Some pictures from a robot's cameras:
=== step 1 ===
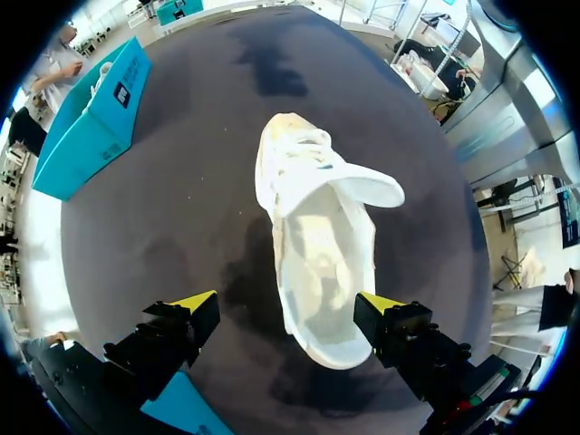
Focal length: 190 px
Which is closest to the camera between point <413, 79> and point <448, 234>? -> Point <448, 234>.
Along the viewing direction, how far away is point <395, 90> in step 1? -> 0.310 m.
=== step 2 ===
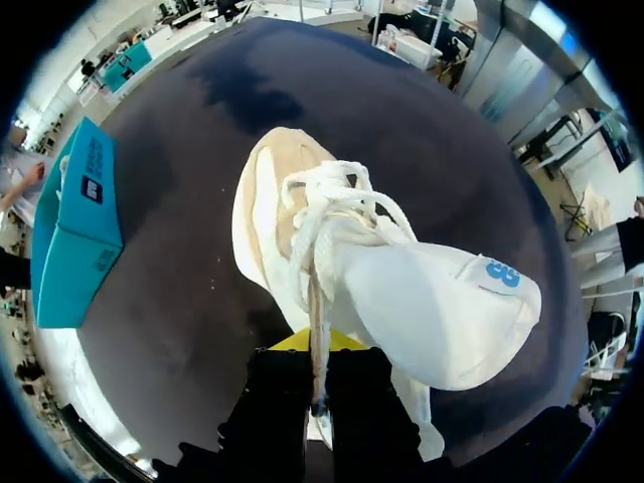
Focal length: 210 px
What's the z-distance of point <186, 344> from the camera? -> 0.206 m.
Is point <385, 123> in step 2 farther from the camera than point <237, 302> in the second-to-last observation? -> Yep.
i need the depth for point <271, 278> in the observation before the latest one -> 0.231 m.
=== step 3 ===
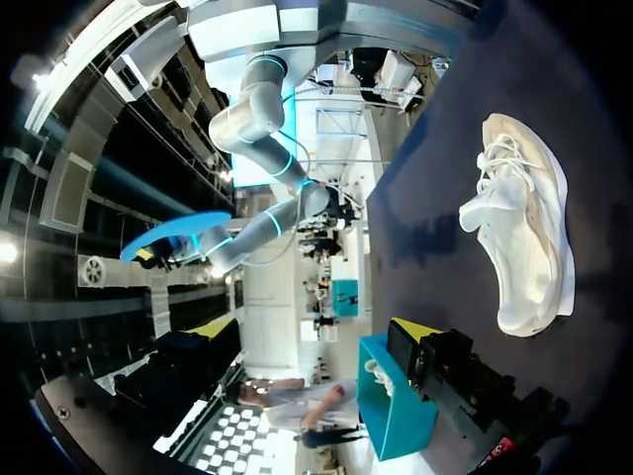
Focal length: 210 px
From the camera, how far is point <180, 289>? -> 4.545 m.
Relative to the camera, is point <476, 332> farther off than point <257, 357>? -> Nope.
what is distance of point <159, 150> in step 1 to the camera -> 0.257 m.
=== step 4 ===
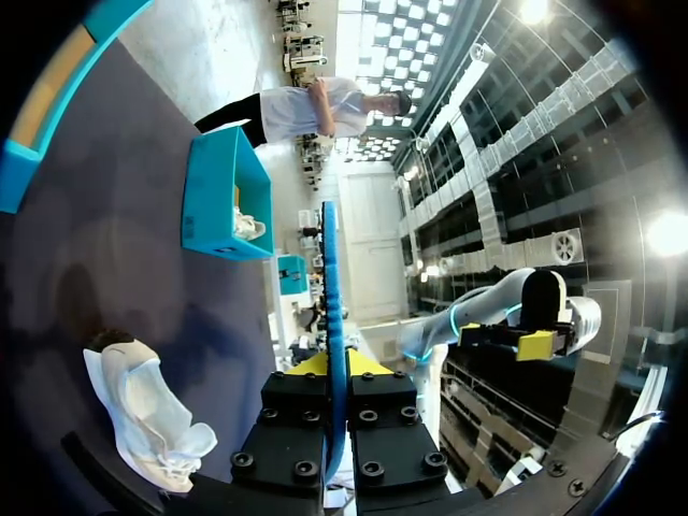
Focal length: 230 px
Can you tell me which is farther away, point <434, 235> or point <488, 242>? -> Point <434, 235>.
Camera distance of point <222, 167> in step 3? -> 6.008 m.
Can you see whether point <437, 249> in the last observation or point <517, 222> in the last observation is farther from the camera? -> Point <437, 249> in the last observation.
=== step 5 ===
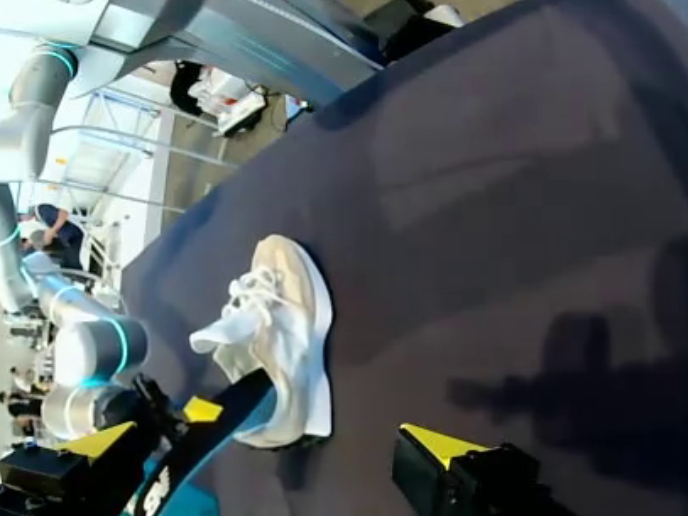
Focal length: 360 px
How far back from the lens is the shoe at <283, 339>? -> 0.407 m.
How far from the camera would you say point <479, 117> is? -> 0.380 m.
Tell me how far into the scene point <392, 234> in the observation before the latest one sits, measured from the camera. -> 7.574 m.
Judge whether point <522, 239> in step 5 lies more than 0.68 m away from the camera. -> Nope.
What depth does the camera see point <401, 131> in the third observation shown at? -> 2.014 m.
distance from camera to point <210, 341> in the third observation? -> 0.074 m.
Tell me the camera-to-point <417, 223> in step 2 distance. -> 0.228 m.
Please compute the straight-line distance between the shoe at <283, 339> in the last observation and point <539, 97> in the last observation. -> 0.416 m.
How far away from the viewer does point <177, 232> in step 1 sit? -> 0.235 m.
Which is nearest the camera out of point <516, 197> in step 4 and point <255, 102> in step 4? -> Point <255, 102> in step 4.
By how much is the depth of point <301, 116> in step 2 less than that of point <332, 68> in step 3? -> 1.754 m.
